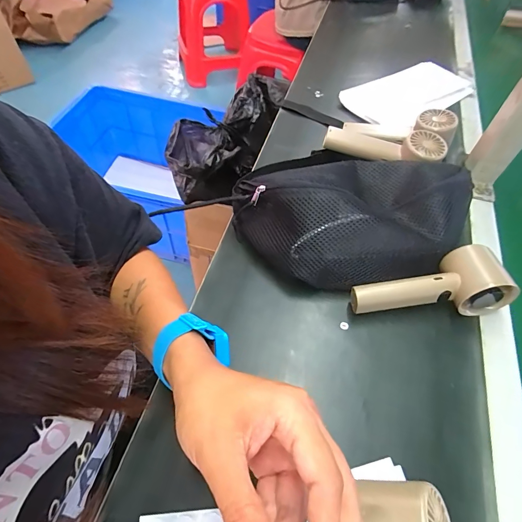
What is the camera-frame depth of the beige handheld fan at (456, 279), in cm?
36.8
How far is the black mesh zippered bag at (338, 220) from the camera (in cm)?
40.2
